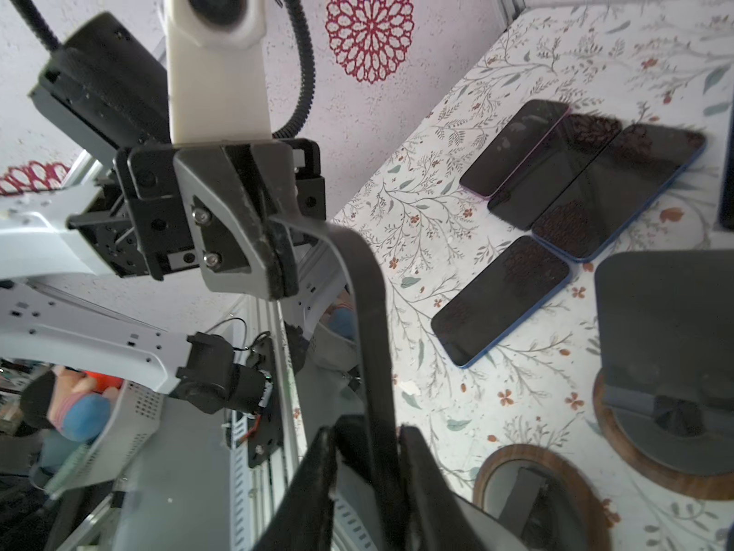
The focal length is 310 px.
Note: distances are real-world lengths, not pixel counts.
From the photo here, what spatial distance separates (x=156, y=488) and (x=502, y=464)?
0.68 m

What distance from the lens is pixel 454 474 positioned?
28.8 cm

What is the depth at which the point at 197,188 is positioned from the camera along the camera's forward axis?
0.13m

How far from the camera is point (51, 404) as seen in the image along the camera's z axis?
0.64 meters

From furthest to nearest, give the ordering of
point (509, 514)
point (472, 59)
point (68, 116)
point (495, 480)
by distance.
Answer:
point (472, 59)
point (495, 480)
point (509, 514)
point (68, 116)

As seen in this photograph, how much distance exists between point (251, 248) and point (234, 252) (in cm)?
5.0

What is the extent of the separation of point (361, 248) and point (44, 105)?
0.25m

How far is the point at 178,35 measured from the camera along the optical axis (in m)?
0.12

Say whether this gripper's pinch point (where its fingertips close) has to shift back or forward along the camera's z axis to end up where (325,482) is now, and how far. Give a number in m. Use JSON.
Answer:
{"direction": "back", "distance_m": 0.023}

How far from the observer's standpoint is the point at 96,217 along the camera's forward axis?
0.24m

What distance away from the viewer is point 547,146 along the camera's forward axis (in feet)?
1.23

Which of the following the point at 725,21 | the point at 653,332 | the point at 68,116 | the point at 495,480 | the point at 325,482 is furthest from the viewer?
the point at 725,21

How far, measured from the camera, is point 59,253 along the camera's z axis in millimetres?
258

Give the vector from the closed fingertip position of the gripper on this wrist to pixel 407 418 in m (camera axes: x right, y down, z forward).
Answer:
(0.045, 0.099, 0.248)

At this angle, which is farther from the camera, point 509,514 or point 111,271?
point 111,271

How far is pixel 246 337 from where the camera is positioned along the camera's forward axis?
65.5 centimetres

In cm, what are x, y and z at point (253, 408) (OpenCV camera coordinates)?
(-17.9, 19.6, 49.3)

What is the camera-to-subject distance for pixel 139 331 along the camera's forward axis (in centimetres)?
39.5

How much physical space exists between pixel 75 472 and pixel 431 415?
0.79 meters

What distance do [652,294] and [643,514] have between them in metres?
0.16

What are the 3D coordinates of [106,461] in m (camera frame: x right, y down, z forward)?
(-0.571, 0.381, 0.689)

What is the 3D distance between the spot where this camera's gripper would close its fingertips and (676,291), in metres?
0.16

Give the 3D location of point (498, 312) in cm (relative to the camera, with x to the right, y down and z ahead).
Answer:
(13.7, 3.5, 32.0)

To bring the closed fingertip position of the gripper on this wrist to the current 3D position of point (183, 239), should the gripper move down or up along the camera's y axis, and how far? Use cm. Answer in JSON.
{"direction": "up", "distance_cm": 6.6}

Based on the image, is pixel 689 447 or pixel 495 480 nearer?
pixel 689 447

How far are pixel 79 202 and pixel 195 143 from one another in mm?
181

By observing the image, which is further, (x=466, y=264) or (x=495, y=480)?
(x=466, y=264)
